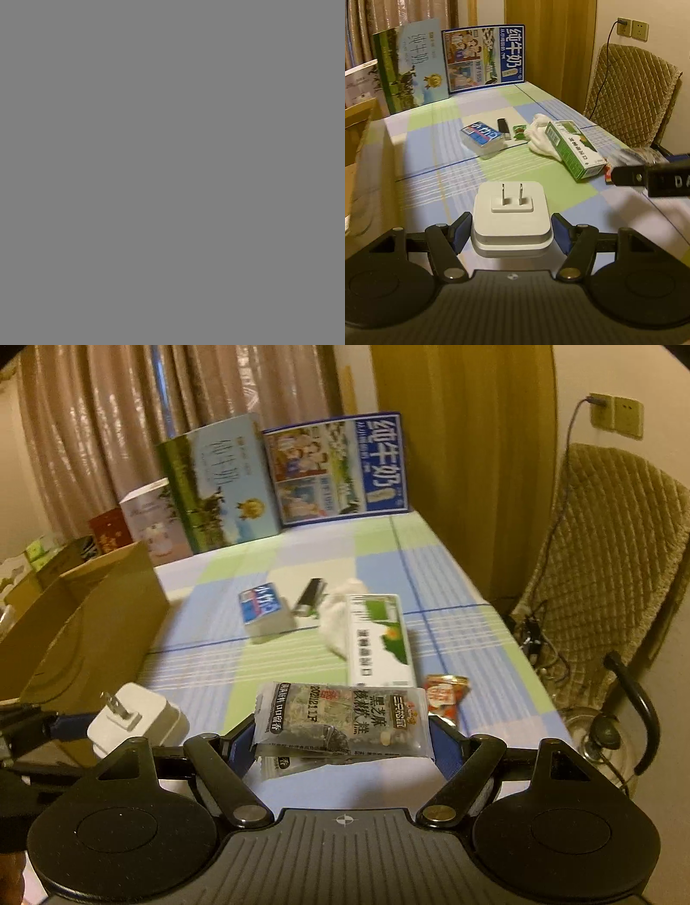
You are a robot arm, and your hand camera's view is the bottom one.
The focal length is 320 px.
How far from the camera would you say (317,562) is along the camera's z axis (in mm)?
530

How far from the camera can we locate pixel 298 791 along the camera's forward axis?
0.237 meters

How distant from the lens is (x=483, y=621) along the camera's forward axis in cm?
36.3

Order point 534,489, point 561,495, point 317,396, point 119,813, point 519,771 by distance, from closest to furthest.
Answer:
point 119,813 < point 519,771 < point 561,495 < point 534,489 < point 317,396

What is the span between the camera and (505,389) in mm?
539

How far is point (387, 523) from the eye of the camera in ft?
2.058

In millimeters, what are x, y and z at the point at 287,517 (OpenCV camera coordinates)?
(-122, -277, 668)

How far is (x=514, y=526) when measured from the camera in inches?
31.27

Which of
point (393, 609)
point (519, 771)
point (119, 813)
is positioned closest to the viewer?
point (119, 813)

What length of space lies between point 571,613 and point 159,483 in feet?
3.338

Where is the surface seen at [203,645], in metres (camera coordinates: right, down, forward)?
(-0.188, 0.003, 0.406)

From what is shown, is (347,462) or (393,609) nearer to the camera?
(393,609)

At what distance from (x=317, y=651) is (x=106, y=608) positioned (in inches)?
10.73

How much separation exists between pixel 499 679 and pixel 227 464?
59.9 cm

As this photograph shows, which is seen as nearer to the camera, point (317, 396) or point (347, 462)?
point (347, 462)

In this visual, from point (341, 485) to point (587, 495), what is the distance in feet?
1.885

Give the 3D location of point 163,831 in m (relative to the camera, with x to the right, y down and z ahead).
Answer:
(-0.034, 0.035, 0.046)

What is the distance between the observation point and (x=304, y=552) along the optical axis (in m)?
0.568

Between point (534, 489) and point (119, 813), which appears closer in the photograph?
point (119, 813)

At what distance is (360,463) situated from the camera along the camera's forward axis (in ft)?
1.925

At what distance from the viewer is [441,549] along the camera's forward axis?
0.511m

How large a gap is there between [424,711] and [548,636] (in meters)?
0.834

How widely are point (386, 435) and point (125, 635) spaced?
58.3 cm
